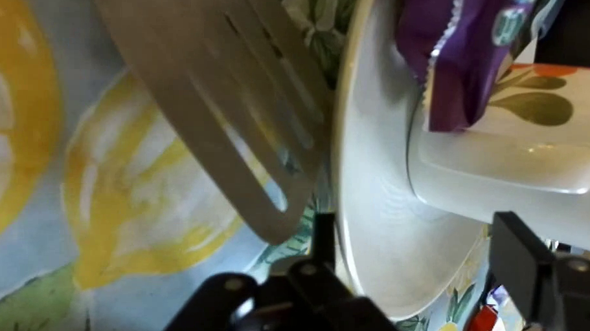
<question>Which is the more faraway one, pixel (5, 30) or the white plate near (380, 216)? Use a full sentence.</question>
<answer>Ranking pixel (5, 30) and the white plate near (380, 216) by depth, the farther comes out as the white plate near (380, 216).</answer>
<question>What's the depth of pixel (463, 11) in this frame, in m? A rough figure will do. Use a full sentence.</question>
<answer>From the lens, pixel (463, 11) is about 0.15 metres away.</answer>
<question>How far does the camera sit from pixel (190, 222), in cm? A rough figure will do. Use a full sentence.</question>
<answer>From the viewpoint of this photo, pixel (190, 222) is 16 centimetres away.</answer>
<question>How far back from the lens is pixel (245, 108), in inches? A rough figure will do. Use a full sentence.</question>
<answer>The distance from the camera to pixel (245, 108) is 6 inches.</answer>
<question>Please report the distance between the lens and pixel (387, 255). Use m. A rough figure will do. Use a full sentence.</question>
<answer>Pixel (387, 255) has a depth from the camera of 0.24 metres.</answer>
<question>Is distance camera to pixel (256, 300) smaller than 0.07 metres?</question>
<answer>no</answer>
